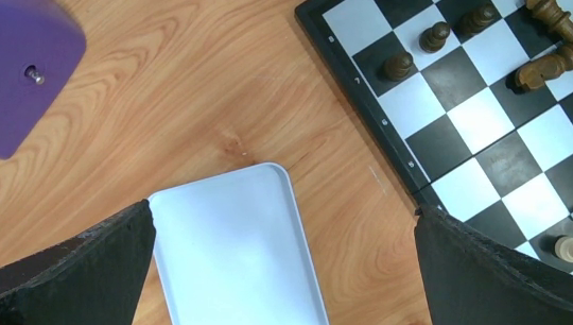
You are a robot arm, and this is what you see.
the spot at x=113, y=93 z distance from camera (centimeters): 31.8
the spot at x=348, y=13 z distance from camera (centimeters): 29.5
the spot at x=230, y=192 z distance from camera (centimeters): 31.2
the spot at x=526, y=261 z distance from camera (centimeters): 9.8
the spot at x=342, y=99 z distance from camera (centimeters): 31.1
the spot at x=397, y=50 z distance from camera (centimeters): 29.3
